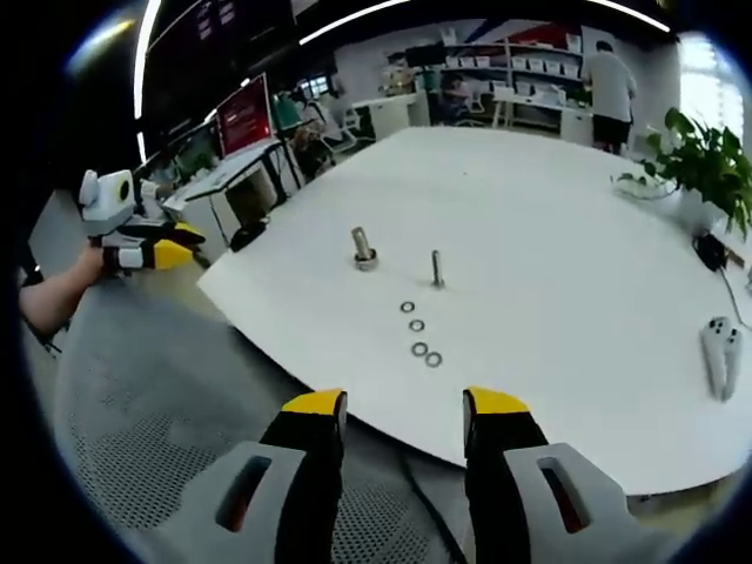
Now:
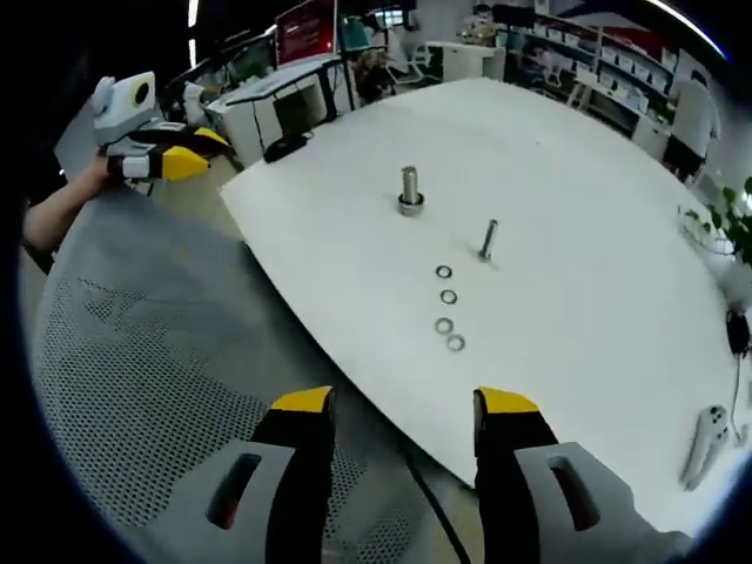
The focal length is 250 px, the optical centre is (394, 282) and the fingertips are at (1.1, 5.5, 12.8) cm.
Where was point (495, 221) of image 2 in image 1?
[436, 251]
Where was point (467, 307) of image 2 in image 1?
[436, 330]
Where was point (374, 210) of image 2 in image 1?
[335, 272]
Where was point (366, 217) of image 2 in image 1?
[330, 280]
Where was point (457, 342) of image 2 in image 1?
[435, 358]
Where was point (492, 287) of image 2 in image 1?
[455, 308]
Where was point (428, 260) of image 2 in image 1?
[391, 301]
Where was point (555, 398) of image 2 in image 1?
[543, 383]
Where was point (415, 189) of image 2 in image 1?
[367, 246]
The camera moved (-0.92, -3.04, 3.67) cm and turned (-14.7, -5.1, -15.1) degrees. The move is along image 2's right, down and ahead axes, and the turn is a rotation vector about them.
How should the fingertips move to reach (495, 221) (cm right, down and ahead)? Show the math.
In image 1: (436, 251)
Lens distortion: too large to triangulate
Depth ≈ 23.2 cm
Right of the camera ≈ 10.1 cm
Down from the camera ≈ -6.1 cm
Offset = (right, down, depth) - fingertips = (10.1, -6.1, 23.2) - (1.1, 5.5, 12.8) = (9.0, -11.6, 10.4) cm
Would closing now pinch that exact spot? no
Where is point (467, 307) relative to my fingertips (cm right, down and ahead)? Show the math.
In image 1: (436, 330)
Lens distortion: small
With the camera's turn undone = (436, 330) rotated by (14.7, 5.1, 15.1) degrees = (452, 278)
Disparity in y = 278 - 307 = -29 px
Pixels from centre = 278 - 282 = -4 px
Depth = (focal length · move down - pixels from centre · move ahead) / disparity = (250 · (-3.04) - (-4) · 3.67) / (-29) = (-760 - (-14.68)) / (-29) = -745.32 / (-29) = 25.7 cm
Right of the camera ≈ 7.7 cm
Down from the camera ≈ 2.7 cm
Offset = (right, down, depth) - fingertips = (7.7, 2.7, 25.7) - (1.1, 5.5, 12.8) = (6.6, -2.8, 12.9) cm
Would closing now pinch that exact spot? no
